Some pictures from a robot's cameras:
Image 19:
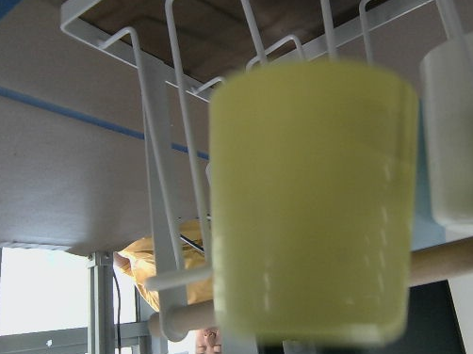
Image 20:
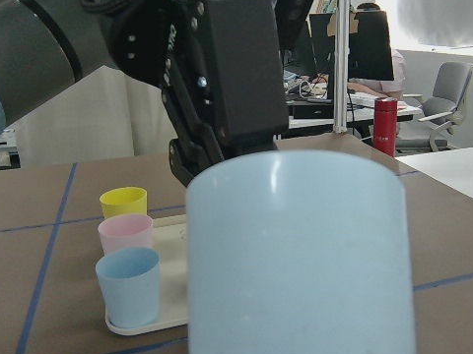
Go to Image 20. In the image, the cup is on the left.
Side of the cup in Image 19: right.
